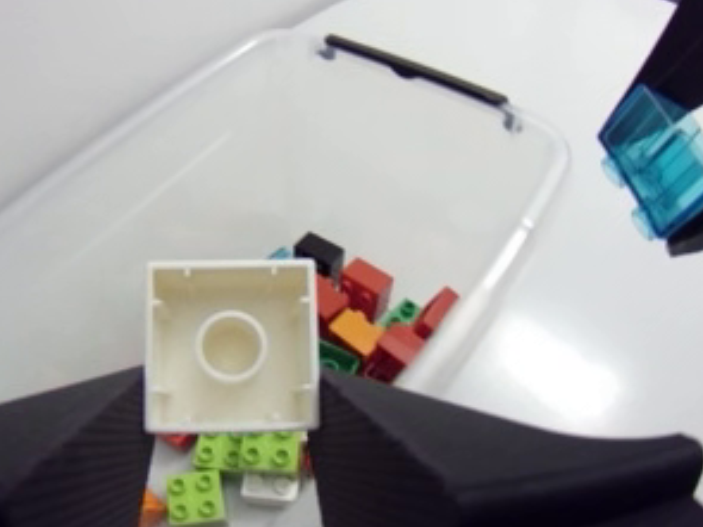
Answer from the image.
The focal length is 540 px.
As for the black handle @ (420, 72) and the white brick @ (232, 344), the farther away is the black handle.
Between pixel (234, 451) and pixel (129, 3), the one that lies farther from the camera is pixel (129, 3).
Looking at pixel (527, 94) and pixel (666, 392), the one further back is pixel (527, 94).
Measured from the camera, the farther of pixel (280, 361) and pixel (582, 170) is pixel (582, 170).
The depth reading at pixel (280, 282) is 10.4 centimetres.
